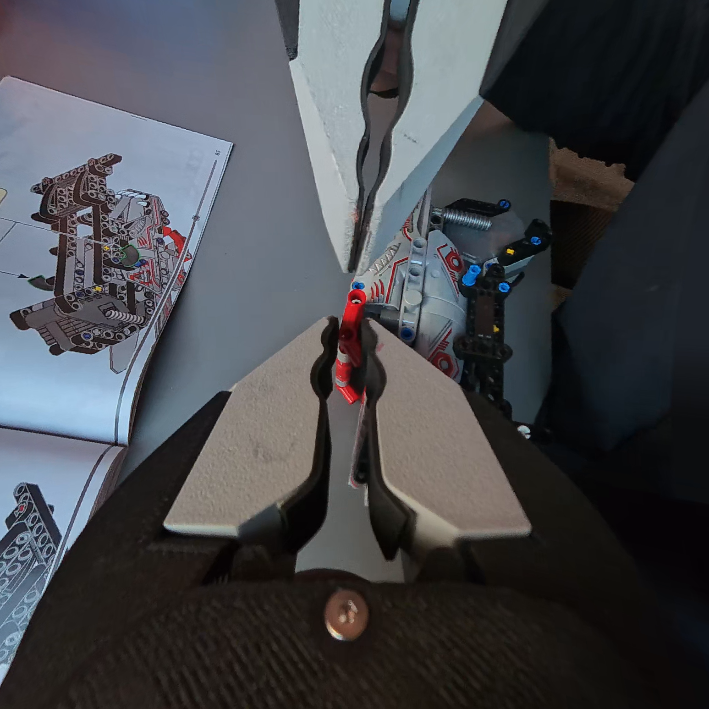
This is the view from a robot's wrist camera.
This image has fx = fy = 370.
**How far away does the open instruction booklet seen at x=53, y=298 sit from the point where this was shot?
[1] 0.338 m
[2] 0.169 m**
[2]

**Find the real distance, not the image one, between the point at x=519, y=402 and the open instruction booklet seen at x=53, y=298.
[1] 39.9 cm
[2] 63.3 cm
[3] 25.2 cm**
[3]

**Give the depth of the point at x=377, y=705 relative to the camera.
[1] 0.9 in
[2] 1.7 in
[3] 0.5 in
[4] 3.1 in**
[2]

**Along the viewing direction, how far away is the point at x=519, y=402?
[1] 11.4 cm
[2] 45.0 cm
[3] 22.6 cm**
[3]

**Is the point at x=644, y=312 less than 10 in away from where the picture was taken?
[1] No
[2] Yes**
[2]

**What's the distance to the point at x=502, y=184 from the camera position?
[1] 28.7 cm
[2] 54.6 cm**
[1]

